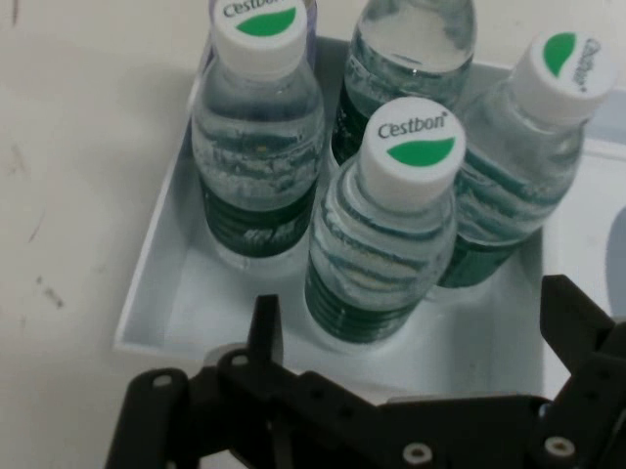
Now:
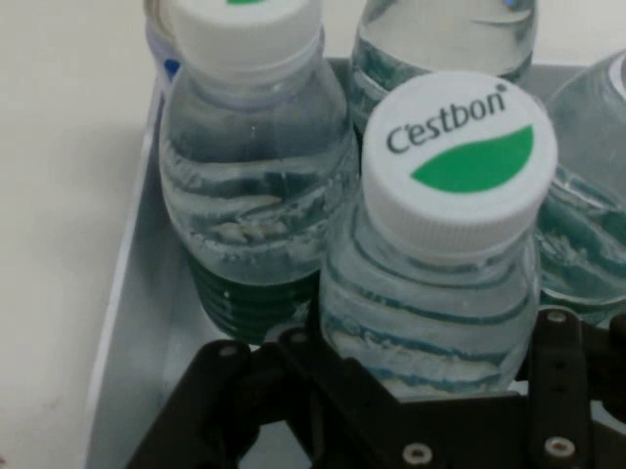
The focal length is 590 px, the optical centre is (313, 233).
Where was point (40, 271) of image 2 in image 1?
[99, 173]
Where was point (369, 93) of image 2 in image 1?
[357, 71]
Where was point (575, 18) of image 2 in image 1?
[558, 28]
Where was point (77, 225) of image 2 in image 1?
[130, 142]
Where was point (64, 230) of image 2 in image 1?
[120, 144]
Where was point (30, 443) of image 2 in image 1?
[82, 294]
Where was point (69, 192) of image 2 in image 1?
[126, 116]
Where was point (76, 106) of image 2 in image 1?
[138, 48]
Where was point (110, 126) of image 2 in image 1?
[163, 67]
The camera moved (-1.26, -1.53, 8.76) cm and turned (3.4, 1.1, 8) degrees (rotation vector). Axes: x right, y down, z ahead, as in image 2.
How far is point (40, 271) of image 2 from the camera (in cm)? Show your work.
Same point in image 1: (99, 173)
Lens distortion: small
Without the rotation = (99, 173) rotated by (-3.4, -1.1, -8) degrees = (83, 239)
Parallax in x = 83 - 40 = 43 px
Pixels from centre = 83 - 313 = -230 px
Depth = (focal length * move right - pixels from centre * move ahead) / parallax = (590 * (-1.26) - (-230) * 8.76) / 43 = (-743.4 - (-2014.8)) / 43 = 1271.4 / 43 = 29.6 cm
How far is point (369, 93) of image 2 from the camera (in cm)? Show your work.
Same point in image 1: (357, 71)
Lens distortion: small
Without the rotation = (357, 71) rotated by (-3.4, -1.1, -8) degrees = (325, 104)
Parallax in x = 325 - 369 = -44 px
Pixels from centre = 325 - 313 = 12 px
Depth = (focal length * move right - pixels from centre * move ahead) / parallax = (590 * (-1.26) - 12 * 8.76) / (-44) = (-743.4 - 105.12) / (-44) = -848.52 / (-44) = 19.3 cm
